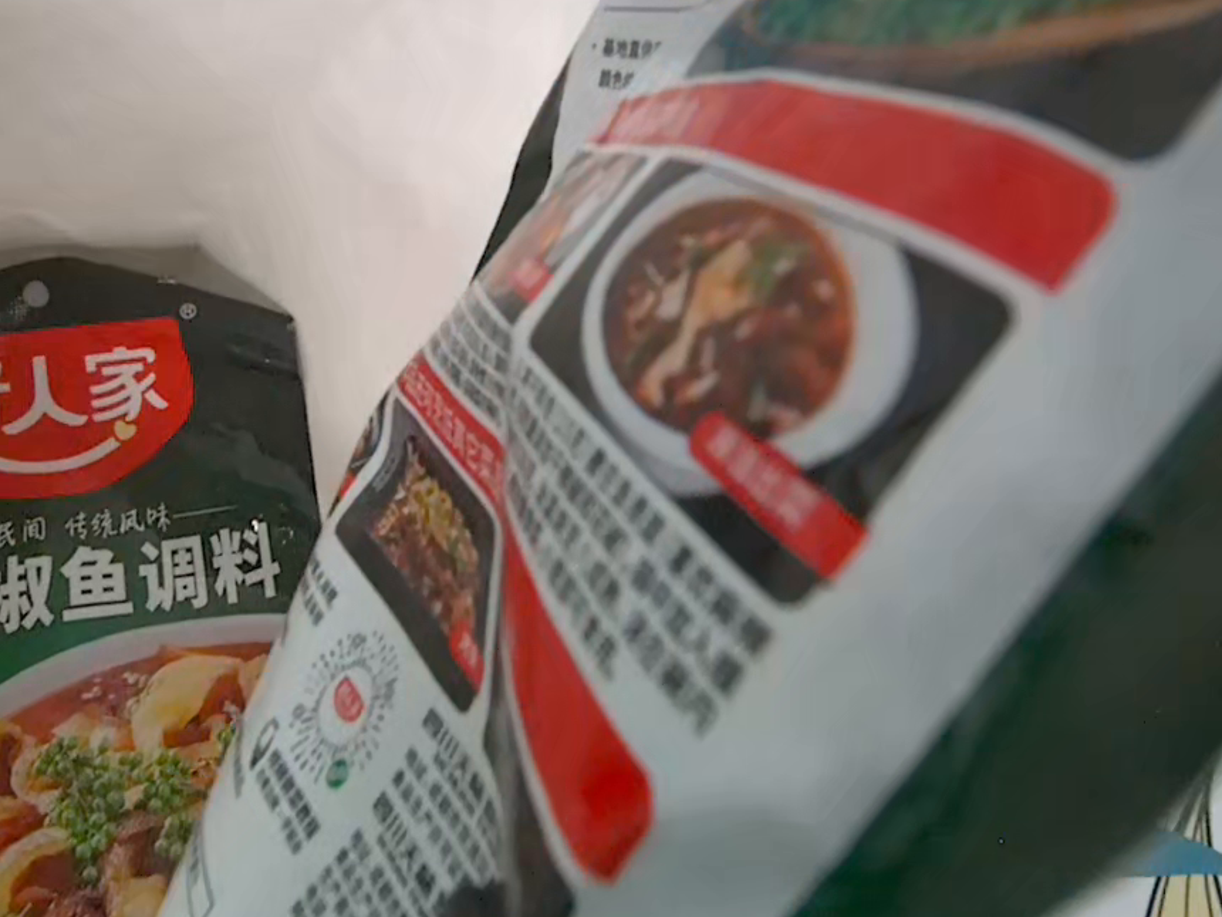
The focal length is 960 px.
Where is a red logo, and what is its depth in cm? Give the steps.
Pixel: (36, 414)
Edge pixels: (33, 332), (51, 495)
Size in the image = sqrt((51 - 33)**2 + (495 - 332)**2) = 164 px
Real size ~ 5.3 cm
Distance from the camera = focal length * real size / size in the image = 960 * 5.3 / 164 = 31.0 cm
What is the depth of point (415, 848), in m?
0.108
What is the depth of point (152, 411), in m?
0.331
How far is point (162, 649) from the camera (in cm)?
31.0
